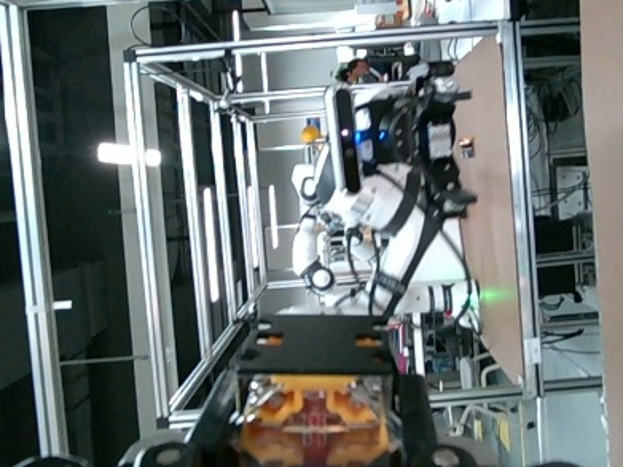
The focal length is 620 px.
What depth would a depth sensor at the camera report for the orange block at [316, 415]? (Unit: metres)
Looking through the camera, the orange block at [316, 415] is about 0.14 m away.
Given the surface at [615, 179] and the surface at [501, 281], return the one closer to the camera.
Of the surface at [615, 179] and the surface at [501, 281], the lower depth value goes to the surface at [615, 179].
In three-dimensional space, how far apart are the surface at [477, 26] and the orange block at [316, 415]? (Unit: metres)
The distance separating the surface at [477, 26] and the orange block at [316, 415] is roughly 1.95 m.
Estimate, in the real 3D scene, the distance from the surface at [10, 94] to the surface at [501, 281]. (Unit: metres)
The surface at [501, 281] lies at a distance from the surface at [10, 94] of about 1.57 m.
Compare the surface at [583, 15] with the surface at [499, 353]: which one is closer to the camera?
Between the surface at [583, 15] and the surface at [499, 353], the one that comes first in depth is the surface at [583, 15].
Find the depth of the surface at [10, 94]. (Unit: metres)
The picture puts the surface at [10, 94] at a depth of 1.27 m.
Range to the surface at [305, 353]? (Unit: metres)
From the viewpoint of this photo, the surface at [305, 353] is 0.15 m away.
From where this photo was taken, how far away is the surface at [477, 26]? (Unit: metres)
Measured from the camera, the surface at [477, 26] is 1.89 m away.
